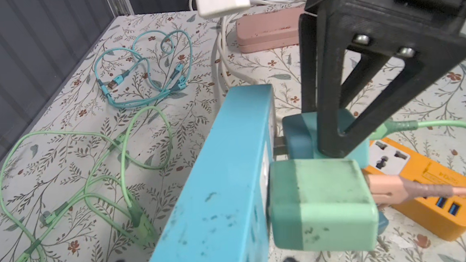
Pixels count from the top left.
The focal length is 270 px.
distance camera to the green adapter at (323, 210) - 4.4 in.
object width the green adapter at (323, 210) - 1.6 in.
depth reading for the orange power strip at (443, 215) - 9.2 in.
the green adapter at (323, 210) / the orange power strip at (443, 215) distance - 8.1 in.
